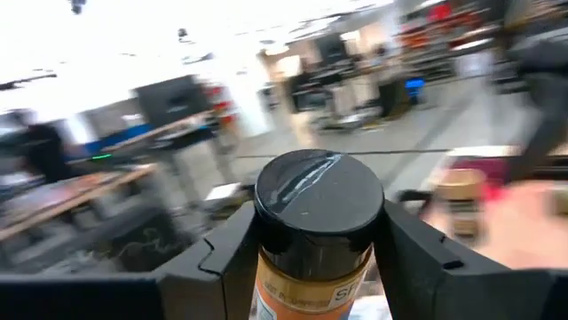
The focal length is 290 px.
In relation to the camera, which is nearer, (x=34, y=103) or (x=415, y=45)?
(x=34, y=103)

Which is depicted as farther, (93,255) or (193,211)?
(193,211)

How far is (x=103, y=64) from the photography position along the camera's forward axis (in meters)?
3.41

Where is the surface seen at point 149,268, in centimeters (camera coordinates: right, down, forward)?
(-109.7, 84.8, 228.7)

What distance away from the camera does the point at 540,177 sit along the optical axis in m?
0.55

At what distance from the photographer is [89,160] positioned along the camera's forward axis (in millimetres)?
2708

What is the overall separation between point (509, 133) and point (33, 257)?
4.11 m

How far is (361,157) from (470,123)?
1218mm

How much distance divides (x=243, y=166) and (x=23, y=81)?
8.742 ft

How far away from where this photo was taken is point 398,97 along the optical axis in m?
4.17

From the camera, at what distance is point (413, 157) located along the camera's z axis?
9.241ft

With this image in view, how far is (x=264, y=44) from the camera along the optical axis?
4.42 m

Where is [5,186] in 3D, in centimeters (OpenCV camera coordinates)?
(-236.7, 19.7, 240.2)

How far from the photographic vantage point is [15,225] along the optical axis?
6.414 feet

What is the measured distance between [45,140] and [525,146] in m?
3.49

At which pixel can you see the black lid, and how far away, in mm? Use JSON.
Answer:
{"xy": [310, 266], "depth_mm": 89}

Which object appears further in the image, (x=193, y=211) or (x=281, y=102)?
(x=281, y=102)

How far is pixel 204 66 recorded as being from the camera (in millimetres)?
4055
